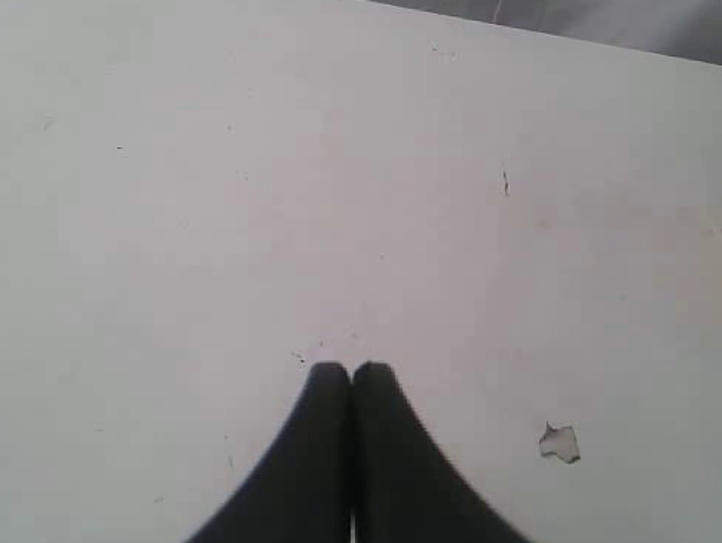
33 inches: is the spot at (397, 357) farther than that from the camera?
no

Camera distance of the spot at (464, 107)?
around 23.4 inches

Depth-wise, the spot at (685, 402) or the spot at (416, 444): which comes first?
the spot at (416, 444)

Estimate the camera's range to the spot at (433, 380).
around 15.3 inches

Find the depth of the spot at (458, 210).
around 19.5 inches

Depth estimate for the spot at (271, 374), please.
around 14.7 inches

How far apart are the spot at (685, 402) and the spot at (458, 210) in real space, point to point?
around 7.0 inches

